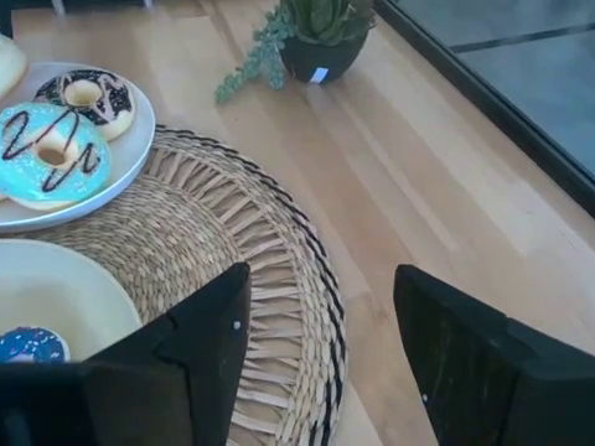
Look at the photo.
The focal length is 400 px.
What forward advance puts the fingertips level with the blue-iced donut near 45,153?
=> Still 7.5 in.
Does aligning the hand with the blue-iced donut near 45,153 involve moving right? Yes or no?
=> No
